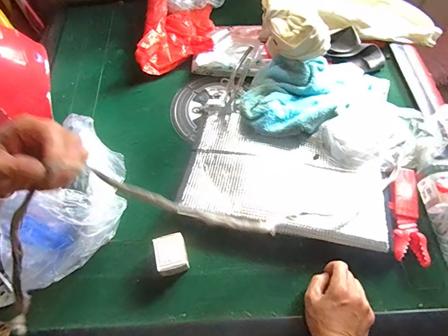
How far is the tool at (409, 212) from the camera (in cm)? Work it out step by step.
Opposite edges: (405, 168), (422, 267)
Physical size parallel to the image plane ≈ 15.8 cm
Apparent size = √((422 - 405)² + (267 - 168)²) = 100 px
Focal length ≈ 330 px
Depth = focal length · physical size / apparent size = 330 · 15.8 / 100 = 52.1 cm
